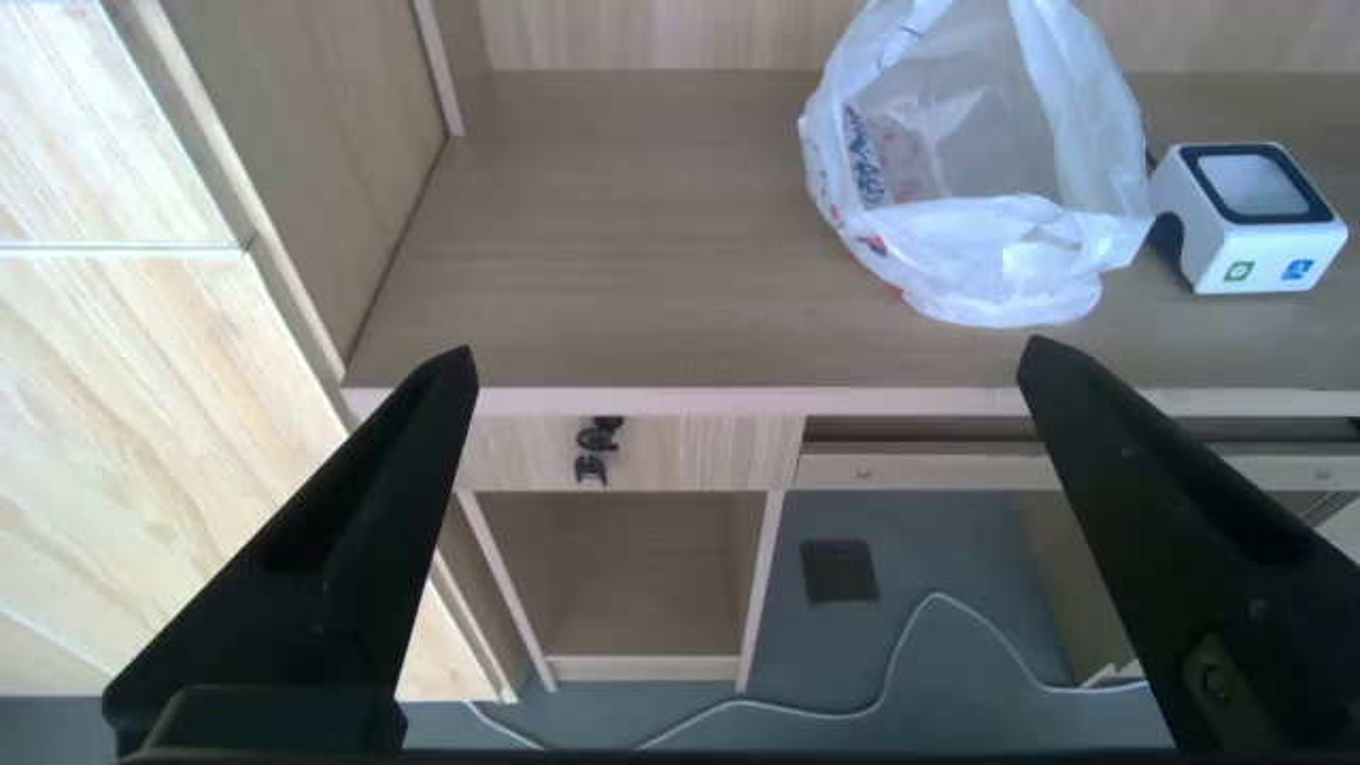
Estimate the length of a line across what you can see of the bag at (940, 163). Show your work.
True size ≈ 23.6 cm
Endpoints: (806, 163), (1144, 163)
Size in pixels = 1144 - 806 = 338 px
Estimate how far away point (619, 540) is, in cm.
102.5
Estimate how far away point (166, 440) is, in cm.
50.7
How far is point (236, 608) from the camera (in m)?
0.077
